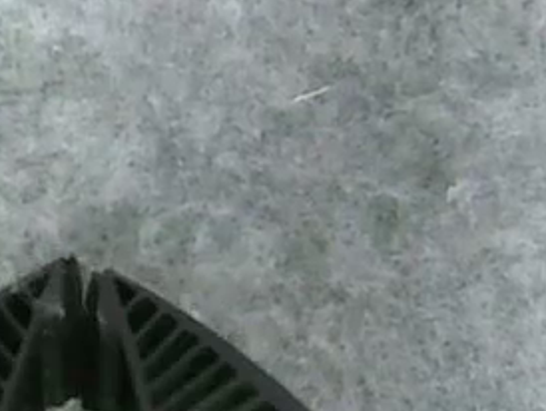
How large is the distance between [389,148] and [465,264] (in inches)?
0.96

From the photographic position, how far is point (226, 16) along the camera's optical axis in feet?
0.507

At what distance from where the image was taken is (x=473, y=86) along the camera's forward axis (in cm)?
16.8

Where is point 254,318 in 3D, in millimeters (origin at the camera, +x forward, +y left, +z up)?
(153, 3, -19)

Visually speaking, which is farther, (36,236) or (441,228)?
(441,228)

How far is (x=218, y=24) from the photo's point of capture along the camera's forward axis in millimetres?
154

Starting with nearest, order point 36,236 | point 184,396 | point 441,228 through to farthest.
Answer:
point 184,396, point 36,236, point 441,228

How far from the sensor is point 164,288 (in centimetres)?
14.8

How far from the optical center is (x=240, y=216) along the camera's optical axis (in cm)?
15.3

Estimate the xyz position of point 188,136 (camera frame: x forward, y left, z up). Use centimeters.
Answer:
(15.1, 1.4, 1.2)

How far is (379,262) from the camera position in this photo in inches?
6.31

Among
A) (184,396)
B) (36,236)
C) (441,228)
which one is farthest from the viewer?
(441,228)

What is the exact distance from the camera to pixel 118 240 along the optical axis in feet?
0.480

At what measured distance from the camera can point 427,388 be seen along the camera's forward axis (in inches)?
6.37

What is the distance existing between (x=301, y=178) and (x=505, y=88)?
0.043 m

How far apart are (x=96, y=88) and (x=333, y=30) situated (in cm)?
4.4

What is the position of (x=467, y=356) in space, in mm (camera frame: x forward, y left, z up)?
(165, -33, -26)

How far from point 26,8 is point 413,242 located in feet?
0.255

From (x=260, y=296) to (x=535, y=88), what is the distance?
0.065 meters

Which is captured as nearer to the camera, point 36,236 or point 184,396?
point 184,396

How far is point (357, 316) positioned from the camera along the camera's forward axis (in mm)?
158

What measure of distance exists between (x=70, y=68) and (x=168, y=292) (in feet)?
0.133
